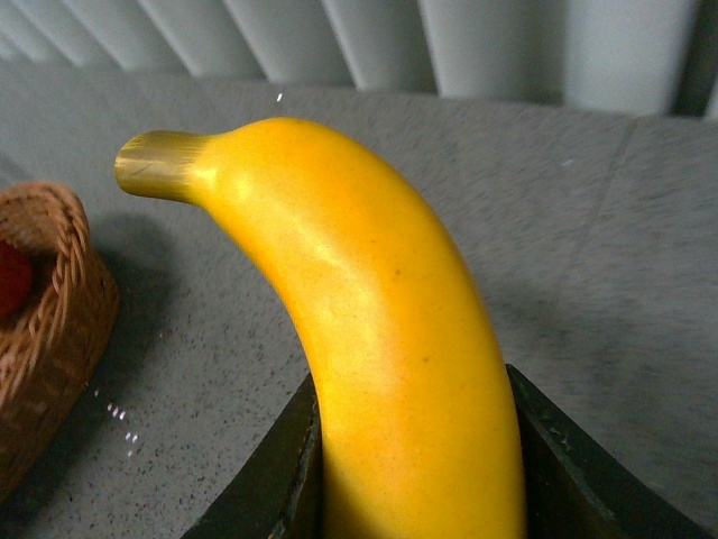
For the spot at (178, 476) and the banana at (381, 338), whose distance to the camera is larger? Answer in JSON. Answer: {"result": "spot at (178, 476)"}
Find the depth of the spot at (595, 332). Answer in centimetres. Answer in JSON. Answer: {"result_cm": 21.0}
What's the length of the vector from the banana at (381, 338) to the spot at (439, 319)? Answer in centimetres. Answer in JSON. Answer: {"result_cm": 1.0}
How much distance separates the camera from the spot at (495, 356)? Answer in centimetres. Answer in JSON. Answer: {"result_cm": 7.6}
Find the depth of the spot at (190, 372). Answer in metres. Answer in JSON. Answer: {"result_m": 0.283}
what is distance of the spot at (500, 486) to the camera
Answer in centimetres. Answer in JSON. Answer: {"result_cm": 6.8}
